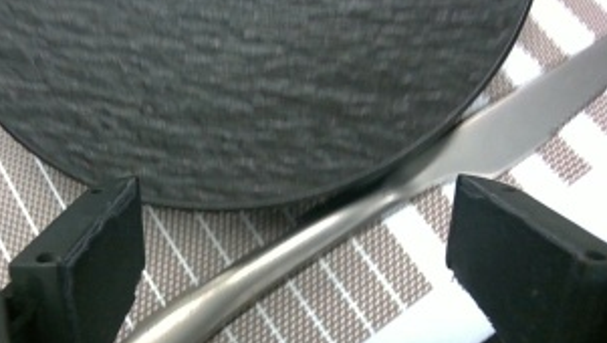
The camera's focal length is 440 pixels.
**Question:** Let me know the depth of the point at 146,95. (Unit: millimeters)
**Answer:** 146 mm

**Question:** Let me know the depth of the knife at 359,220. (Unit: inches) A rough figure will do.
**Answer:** 6 in

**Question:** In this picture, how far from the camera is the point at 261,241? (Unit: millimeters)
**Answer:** 150 mm

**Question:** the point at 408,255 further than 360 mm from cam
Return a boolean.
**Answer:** False

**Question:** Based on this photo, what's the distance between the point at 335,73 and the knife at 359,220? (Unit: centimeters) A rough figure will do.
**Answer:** 5 cm

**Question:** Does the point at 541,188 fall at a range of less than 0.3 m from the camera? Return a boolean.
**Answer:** True

